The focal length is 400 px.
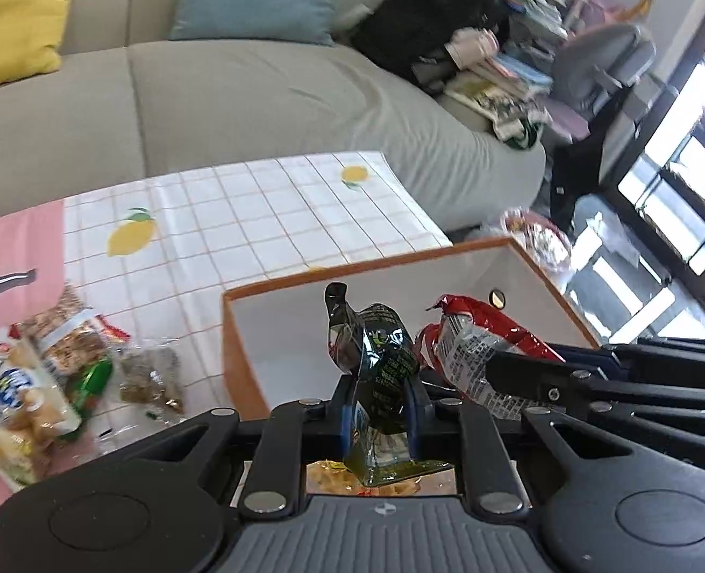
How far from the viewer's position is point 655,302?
1.619m

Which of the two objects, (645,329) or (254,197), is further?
(645,329)

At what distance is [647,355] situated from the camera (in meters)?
0.143

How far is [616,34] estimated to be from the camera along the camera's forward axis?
0.831 meters

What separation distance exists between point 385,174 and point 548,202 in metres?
0.928

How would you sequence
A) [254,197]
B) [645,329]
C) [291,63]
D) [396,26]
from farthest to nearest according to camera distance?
[645,329] → [396,26] → [291,63] → [254,197]

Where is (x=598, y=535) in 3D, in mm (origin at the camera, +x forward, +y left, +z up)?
(44, -37, -38)

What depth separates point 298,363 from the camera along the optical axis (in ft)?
1.187

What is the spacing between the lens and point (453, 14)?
2.800 ft

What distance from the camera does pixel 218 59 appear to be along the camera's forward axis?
749 millimetres

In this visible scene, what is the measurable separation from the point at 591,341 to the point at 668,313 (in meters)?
1.863

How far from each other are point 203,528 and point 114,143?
0.636 metres

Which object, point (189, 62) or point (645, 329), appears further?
point (645, 329)

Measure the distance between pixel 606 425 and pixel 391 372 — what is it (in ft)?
0.229

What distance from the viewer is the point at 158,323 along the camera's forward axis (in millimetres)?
351

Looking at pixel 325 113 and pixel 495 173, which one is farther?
pixel 495 173

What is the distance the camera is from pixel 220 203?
48.1 centimetres

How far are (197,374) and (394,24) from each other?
999 millimetres

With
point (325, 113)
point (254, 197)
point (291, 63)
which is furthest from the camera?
point (291, 63)

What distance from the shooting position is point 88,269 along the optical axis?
36.5 centimetres

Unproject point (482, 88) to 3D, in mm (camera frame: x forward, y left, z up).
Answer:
(935, -335, 528)

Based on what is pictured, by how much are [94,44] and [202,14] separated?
0.306m

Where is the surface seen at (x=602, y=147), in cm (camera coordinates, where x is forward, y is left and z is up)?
(106.5, -80.3, 45.9)
